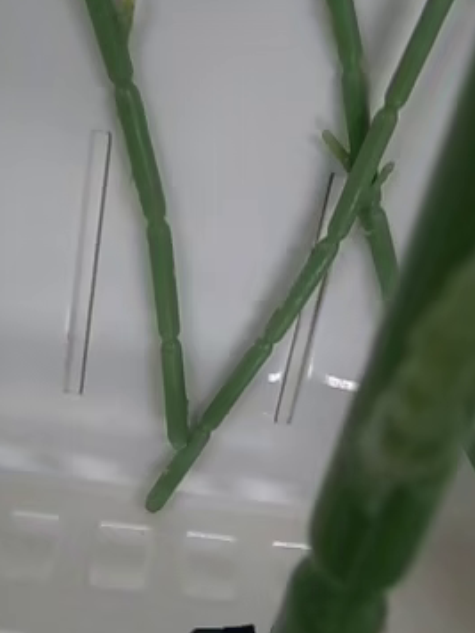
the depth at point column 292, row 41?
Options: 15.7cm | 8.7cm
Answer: 15.7cm
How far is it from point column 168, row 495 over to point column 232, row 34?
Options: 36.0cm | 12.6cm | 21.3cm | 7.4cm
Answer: 12.6cm
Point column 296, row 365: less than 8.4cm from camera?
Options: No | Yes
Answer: No
